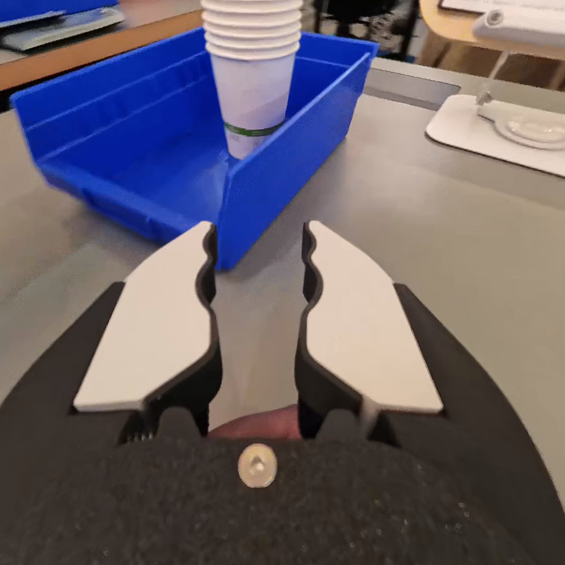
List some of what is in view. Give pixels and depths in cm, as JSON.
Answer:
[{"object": "blue bin", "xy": [130, 141], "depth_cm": 31.7}, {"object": "table", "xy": [454, 259], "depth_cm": 27.4}]

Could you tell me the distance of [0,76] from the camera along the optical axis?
0.40m

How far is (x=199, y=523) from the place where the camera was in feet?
0.15

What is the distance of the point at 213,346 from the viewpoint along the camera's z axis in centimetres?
7.4

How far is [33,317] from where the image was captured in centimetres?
22.1

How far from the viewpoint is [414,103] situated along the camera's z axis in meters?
0.46

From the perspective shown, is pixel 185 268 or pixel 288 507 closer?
pixel 288 507

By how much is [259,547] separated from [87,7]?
934mm

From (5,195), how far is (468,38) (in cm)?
48.9

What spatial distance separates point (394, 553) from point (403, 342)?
0.135 feet

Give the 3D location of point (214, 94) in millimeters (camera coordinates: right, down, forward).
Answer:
(-95, -262, 400)

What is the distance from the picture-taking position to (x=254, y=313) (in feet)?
0.77

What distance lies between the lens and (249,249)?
10.61 inches

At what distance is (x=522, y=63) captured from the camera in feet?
3.63

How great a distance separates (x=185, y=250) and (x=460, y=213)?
0.974 ft

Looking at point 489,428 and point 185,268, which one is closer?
point 489,428

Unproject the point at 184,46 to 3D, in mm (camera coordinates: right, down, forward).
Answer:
(-116, -280, 332)
